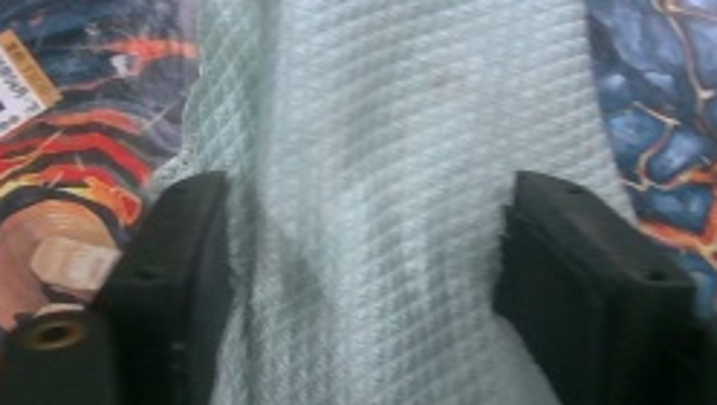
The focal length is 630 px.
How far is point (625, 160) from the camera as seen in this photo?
12.5 cm

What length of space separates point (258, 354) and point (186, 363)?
0.070 ft

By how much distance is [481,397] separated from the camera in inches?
3.49

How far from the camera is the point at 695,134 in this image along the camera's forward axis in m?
0.129

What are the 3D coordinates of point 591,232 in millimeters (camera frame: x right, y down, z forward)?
(28, 4, 78)

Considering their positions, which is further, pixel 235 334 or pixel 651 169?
pixel 651 169

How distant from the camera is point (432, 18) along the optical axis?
9.9 centimetres

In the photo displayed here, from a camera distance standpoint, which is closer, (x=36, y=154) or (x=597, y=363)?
(x=597, y=363)

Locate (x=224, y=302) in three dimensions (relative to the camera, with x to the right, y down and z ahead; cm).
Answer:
(-1.8, 1.3, 8.3)

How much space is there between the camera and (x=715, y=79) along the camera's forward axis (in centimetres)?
13.4

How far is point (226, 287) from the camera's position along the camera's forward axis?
85 mm

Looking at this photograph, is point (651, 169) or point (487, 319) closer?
point (487, 319)

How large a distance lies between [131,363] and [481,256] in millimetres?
51

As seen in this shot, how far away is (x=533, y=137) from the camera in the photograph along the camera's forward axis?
0.325 ft

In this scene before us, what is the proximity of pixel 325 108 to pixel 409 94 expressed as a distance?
0.044ft

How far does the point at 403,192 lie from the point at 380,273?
1.2 centimetres

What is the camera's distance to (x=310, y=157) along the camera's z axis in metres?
0.091

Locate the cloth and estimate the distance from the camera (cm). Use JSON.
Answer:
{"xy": [380, 62], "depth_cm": 9.6}

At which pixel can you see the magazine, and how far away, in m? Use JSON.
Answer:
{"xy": [712, 79], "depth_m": 0.134}
